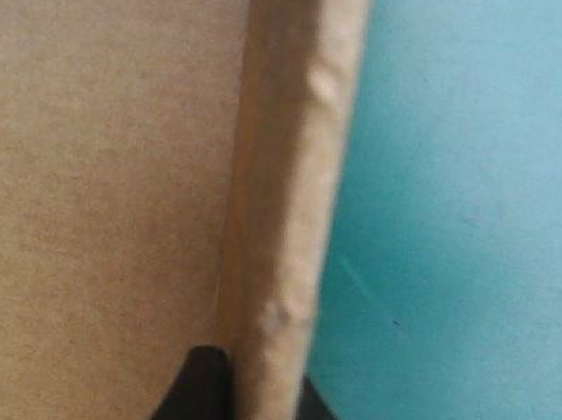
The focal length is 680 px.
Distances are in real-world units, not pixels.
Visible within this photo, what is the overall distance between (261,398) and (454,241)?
0.114 m

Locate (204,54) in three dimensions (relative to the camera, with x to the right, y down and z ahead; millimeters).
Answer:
(-20, -41, 178)

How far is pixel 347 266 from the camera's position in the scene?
19.7cm

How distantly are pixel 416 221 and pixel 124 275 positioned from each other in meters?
0.082

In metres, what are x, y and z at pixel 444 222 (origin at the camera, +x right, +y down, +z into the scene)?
(0.045, 0.003, 0.193)

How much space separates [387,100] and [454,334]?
68 millimetres

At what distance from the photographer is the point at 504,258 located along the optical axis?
0.191 meters

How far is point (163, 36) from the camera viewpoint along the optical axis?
0.582 feet

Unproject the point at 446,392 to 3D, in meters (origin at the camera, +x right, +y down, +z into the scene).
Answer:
(0.046, 0.051, 0.196)

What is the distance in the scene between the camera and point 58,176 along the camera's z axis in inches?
7.15

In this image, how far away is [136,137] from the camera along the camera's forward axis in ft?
0.592

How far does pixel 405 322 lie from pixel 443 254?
0.022 m

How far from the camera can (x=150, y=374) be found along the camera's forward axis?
189 millimetres

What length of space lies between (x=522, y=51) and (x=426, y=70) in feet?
0.080

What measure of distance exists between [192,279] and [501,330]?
0.086 meters

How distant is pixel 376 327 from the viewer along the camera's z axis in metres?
0.197

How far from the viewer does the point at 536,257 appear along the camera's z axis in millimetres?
189

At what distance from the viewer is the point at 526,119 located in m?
0.188
